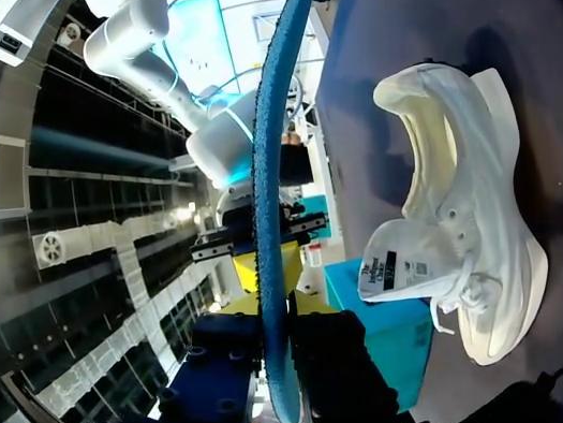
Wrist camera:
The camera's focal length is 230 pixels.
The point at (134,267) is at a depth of 440.8 centimetres.
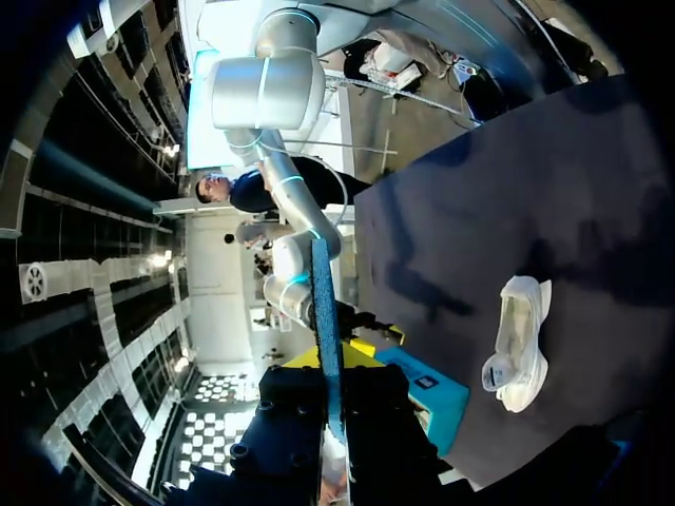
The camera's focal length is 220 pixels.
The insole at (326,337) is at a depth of 8.6 centimetres.
